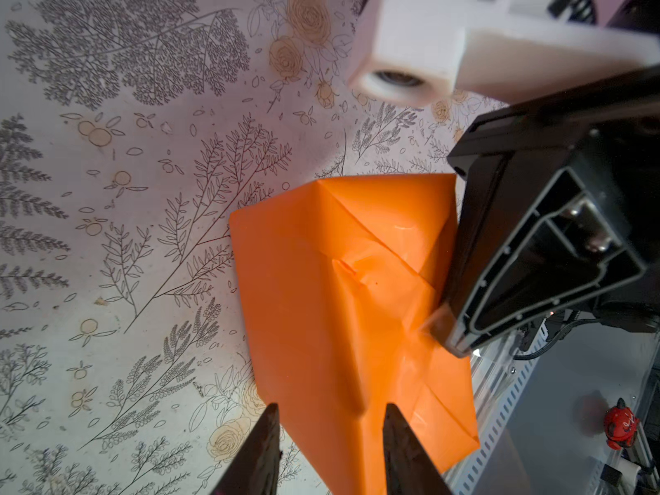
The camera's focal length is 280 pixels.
distance camera to the spot at (x=143, y=429) (metres) = 0.184
distance camera to the spot at (x=126, y=124) (metres) = 0.180
camera depth of the spot at (x=542, y=189) (metres) = 0.093
dist the spot at (x=265, y=332) to the spot at (x=143, y=429) (metres) = 0.109
distance camera to the spot at (x=265, y=332) (metres) = 0.171
measured depth of the spot at (x=295, y=345) (metres) = 0.135
the spot at (x=357, y=51) camera depth (metres) = 0.091
the spot at (x=539, y=156) distance from viewpoint (metres) = 0.098
